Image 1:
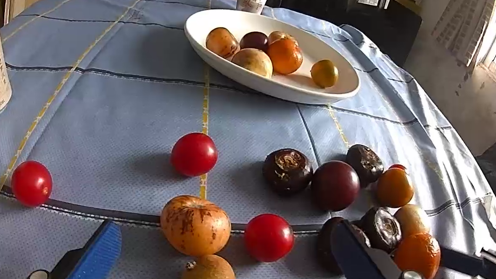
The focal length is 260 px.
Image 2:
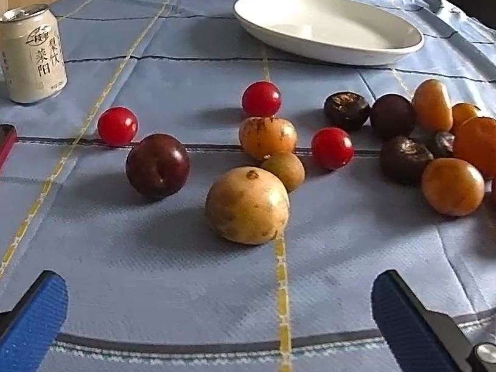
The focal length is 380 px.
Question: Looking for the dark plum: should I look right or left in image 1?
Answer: right

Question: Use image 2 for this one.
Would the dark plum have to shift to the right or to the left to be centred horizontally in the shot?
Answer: right

